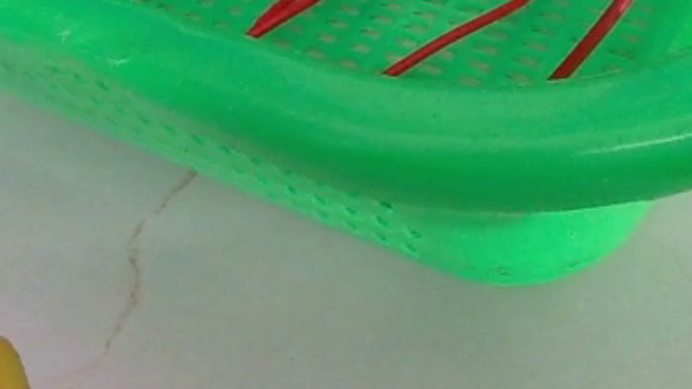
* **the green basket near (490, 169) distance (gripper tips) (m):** 0.03
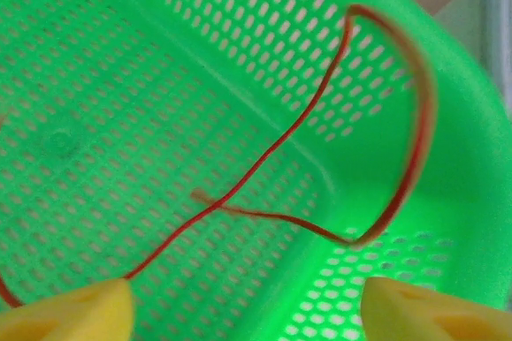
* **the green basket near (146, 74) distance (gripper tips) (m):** 0.16
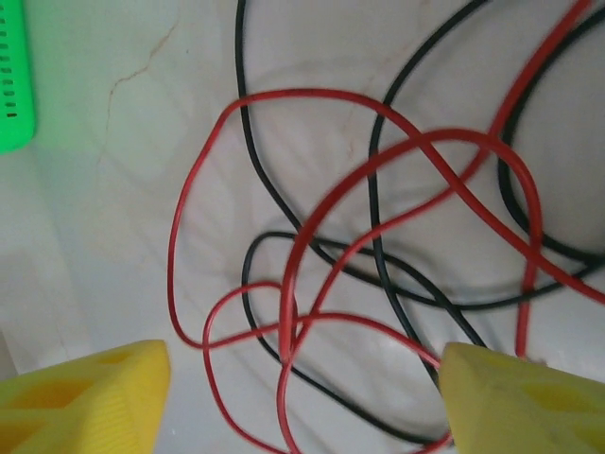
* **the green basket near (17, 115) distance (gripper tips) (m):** 0.28
